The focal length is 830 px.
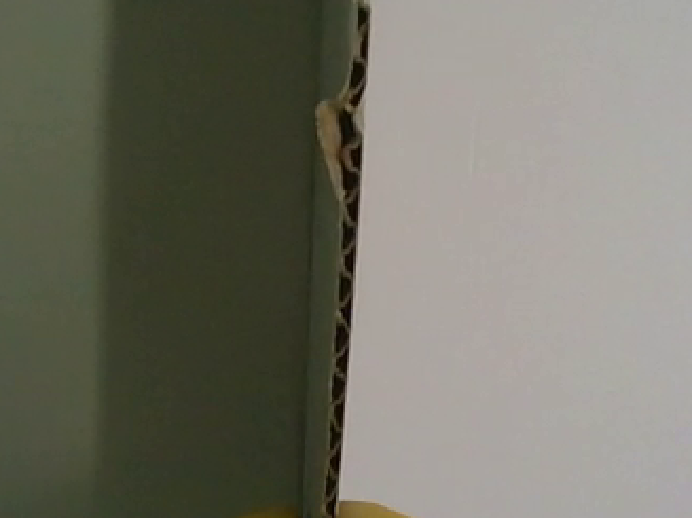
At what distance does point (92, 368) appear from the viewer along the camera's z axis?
111mm

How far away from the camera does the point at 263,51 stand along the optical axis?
0.342 feet

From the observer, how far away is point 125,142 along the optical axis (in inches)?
4.14

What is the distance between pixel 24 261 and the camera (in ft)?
0.351

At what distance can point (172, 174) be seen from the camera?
107mm

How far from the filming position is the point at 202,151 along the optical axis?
10.7cm

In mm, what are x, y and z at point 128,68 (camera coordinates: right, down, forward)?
(-28, -24, 103)

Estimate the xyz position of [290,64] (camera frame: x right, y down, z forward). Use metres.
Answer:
(-0.007, -0.025, 0.105)

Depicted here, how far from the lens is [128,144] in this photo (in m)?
0.105

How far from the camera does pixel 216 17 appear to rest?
0.103 m

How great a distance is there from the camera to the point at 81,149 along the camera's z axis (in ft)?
0.343
